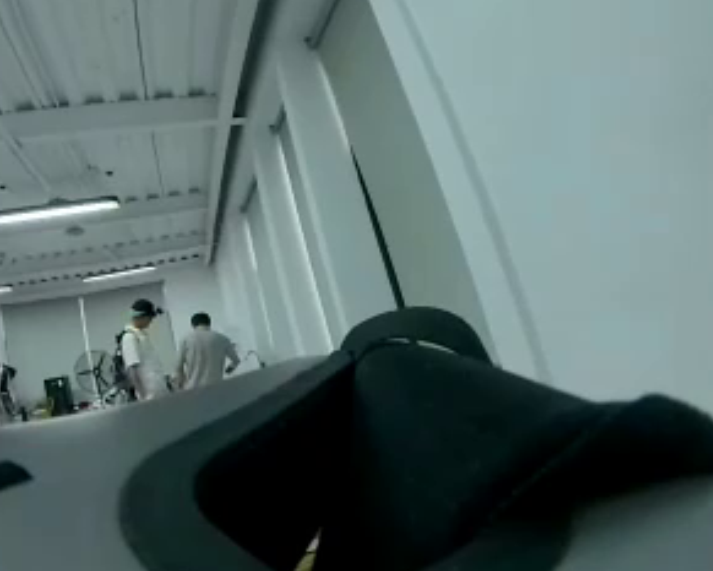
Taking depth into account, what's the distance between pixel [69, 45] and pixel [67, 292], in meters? 4.07m
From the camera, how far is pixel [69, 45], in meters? 1.47m
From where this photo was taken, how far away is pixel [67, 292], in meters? 4.44m
